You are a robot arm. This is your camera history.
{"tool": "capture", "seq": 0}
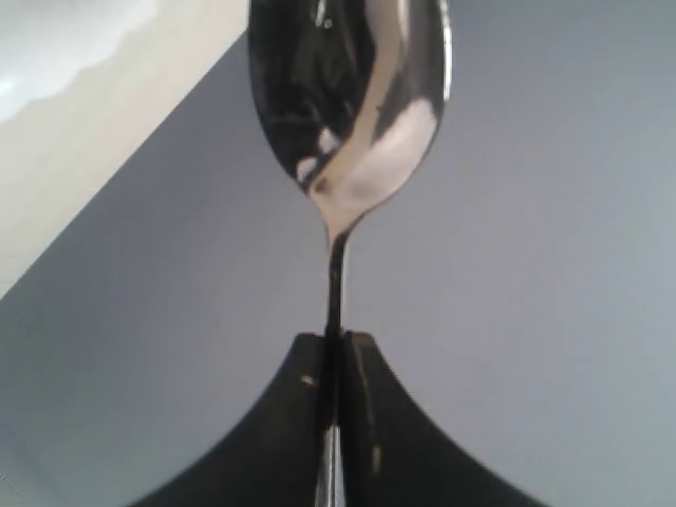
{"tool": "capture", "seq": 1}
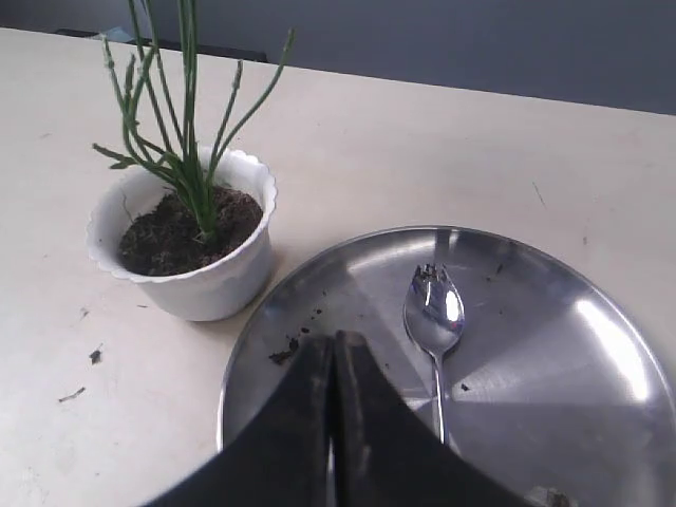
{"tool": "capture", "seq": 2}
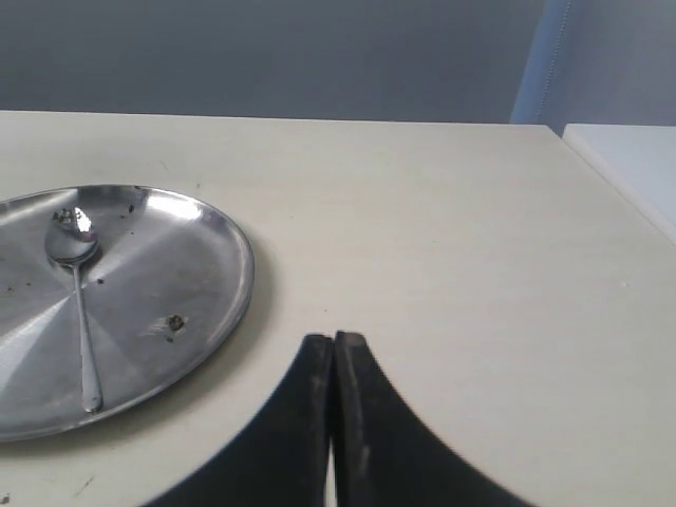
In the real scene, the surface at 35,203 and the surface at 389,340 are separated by 329 mm, point to point.
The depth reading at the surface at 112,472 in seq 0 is 666 mm.
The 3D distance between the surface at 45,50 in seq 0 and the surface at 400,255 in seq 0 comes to 408 mm.
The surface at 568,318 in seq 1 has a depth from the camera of 351 mm.
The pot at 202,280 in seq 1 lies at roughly 321 mm from the camera.
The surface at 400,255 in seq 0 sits 573 mm from the camera.
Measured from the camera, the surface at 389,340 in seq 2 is 372 mm away.
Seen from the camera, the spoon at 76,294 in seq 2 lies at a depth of 383 mm.
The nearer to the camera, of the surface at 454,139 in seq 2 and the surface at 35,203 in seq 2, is the surface at 35,203 in seq 2.
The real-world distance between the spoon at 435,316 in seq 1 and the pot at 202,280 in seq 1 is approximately 154 mm.
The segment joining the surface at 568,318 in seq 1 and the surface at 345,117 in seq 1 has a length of 313 mm.
